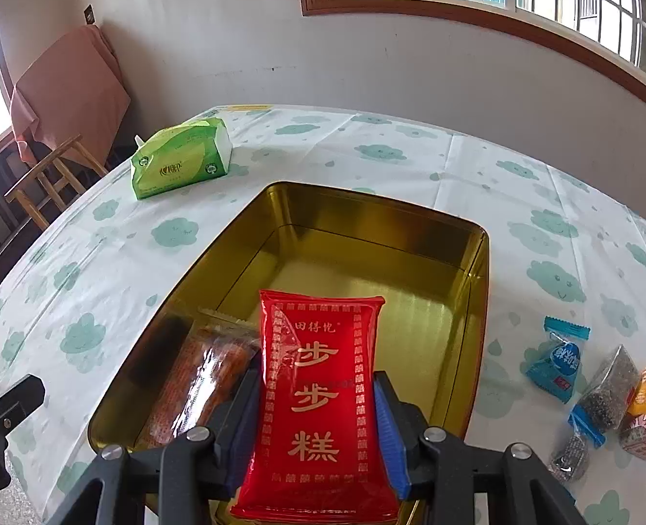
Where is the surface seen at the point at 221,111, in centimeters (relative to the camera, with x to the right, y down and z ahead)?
(-22.3, -34.7, 58.6)

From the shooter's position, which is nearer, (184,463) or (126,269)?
(184,463)

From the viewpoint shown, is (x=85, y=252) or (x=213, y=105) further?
(x=213, y=105)

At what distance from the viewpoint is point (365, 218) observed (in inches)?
8.99

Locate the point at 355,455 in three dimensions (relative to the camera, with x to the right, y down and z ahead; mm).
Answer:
(12, 67, 88)

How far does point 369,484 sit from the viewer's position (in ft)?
0.265

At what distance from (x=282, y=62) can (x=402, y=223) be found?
123.8 cm

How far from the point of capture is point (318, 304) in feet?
0.444

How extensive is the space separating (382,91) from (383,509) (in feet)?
3.968

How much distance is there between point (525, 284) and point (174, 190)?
0.408 meters

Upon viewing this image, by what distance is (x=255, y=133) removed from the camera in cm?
45.4

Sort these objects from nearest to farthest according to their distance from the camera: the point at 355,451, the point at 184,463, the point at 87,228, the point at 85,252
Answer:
the point at 184,463, the point at 355,451, the point at 85,252, the point at 87,228

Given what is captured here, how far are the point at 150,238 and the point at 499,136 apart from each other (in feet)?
3.636

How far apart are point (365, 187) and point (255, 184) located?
0.126m

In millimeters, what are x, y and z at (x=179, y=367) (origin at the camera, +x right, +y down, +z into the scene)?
(-81, 58, 147)

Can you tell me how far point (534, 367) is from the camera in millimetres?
153

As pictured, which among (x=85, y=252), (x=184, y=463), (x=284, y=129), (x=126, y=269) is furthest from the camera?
(x=284, y=129)

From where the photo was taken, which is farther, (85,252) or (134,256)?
(85,252)

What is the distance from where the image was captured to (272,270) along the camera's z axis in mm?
239

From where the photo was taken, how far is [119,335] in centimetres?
20.6

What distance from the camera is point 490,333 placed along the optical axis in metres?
0.185

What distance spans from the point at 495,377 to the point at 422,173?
0.806ft

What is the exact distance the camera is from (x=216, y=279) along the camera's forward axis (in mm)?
204
